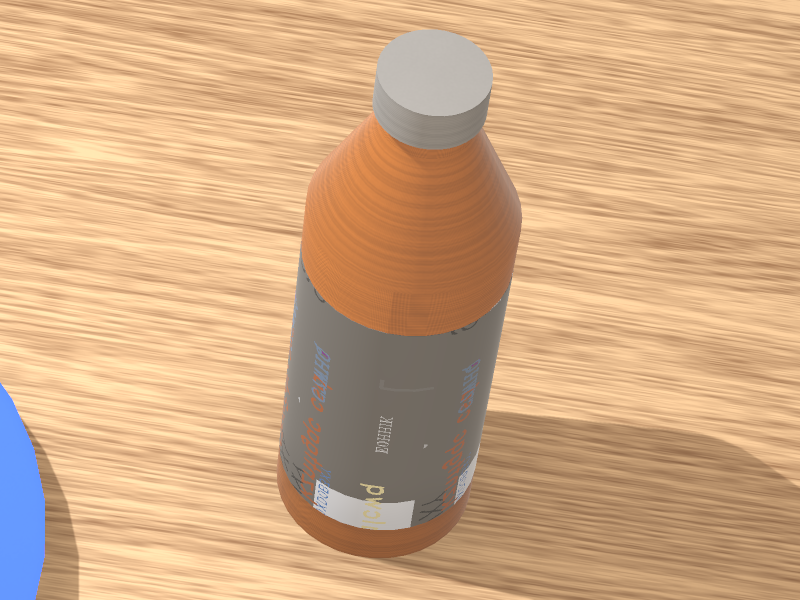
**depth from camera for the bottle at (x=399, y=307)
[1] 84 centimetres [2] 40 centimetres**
[1] 84 centimetres

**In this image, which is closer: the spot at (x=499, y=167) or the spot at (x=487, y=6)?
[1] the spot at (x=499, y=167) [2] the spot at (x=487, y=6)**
[1] the spot at (x=499, y=167)

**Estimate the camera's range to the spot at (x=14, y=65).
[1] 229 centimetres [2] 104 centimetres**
[2] 104 centimetres

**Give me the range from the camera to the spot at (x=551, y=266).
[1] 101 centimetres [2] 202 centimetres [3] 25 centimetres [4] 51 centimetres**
[1] 101 centimetres

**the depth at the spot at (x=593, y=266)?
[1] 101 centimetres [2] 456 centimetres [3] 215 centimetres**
[1] 101 centimetres

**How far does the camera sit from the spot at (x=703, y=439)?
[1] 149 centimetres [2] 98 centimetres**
[2] 98 centimetres

